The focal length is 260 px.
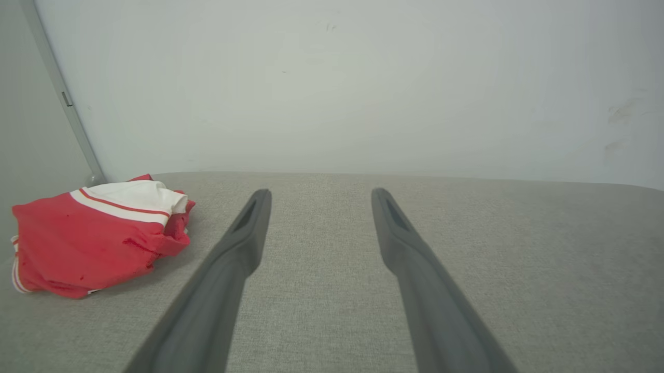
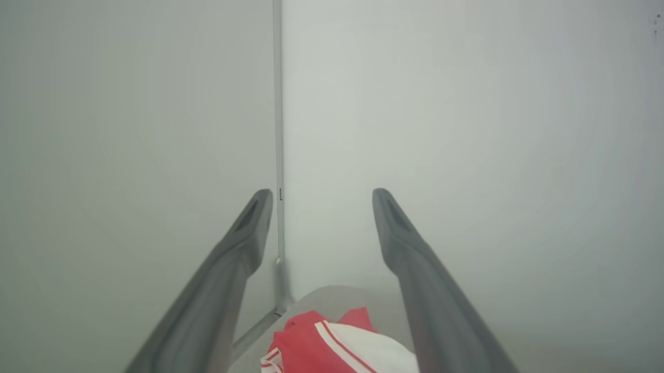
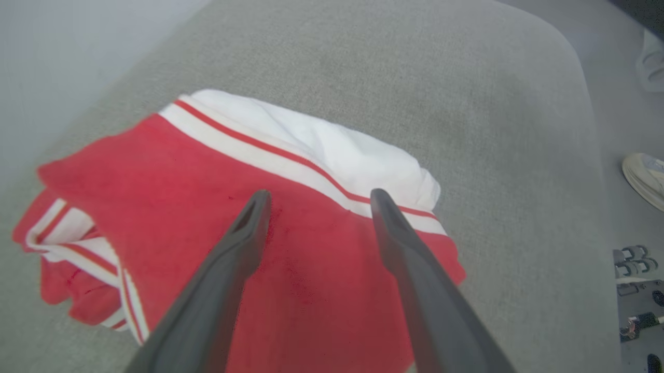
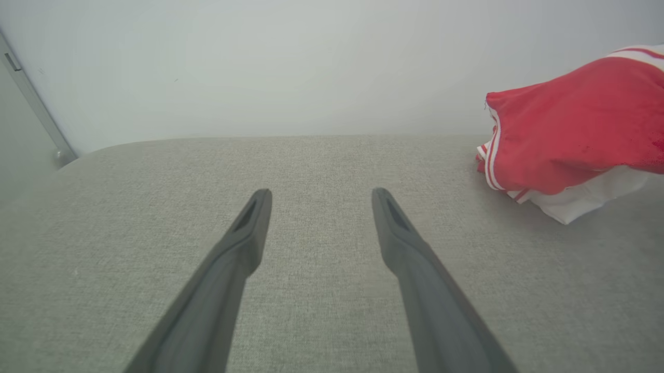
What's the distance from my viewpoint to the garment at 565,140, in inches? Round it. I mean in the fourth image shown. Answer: 7
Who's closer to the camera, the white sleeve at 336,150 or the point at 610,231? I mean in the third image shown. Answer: white sleeve at 336,150
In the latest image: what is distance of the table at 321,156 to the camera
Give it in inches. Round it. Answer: 13
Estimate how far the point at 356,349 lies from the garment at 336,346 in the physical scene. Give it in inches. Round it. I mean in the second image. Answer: 1
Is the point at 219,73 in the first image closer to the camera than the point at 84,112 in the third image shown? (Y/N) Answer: N.
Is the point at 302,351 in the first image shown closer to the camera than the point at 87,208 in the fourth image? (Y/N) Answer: Y.
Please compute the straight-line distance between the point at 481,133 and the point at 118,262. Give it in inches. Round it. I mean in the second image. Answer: 29
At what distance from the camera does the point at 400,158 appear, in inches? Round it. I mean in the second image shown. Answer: 25
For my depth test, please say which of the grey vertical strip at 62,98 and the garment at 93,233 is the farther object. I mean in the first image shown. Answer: grey vertical strip
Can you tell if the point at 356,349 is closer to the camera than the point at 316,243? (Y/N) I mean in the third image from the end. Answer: Y.
